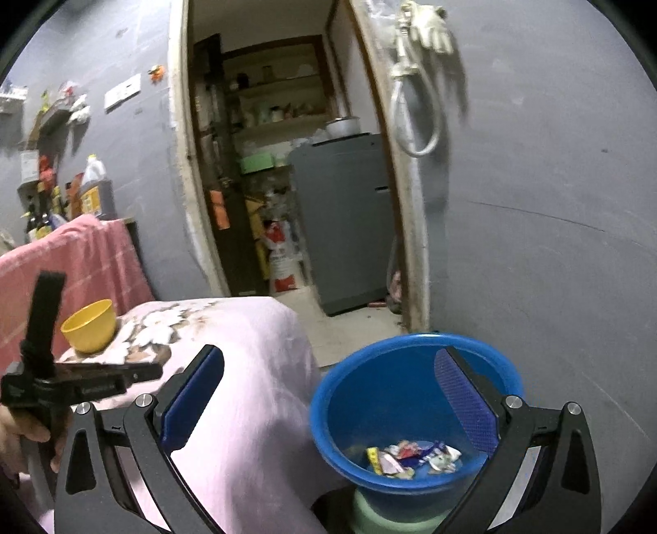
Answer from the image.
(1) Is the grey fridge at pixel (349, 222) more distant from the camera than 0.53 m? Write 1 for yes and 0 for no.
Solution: 1
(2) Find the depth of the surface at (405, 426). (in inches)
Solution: 16.6 in
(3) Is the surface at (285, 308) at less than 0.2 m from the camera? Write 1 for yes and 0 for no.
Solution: 0
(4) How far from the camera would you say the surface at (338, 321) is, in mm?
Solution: 1261 mm
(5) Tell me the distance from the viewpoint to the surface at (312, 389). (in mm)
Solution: 372 mm
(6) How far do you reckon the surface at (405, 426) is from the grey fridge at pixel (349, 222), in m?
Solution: 0.910 m
